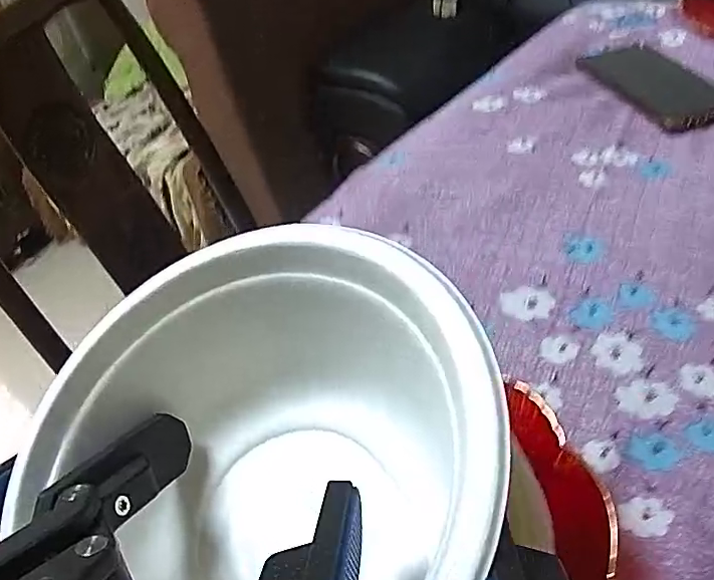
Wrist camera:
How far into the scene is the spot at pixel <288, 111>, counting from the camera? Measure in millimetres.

1405 millimetres.

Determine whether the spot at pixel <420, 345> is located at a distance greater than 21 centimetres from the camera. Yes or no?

No.

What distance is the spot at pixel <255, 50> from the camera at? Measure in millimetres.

1277 millimetres.

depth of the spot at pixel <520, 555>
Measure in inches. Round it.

4 inches.

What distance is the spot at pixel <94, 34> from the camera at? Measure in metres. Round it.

2.84 metres.

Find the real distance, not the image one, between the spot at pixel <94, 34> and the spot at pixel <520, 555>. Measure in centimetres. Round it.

339 centimetres.

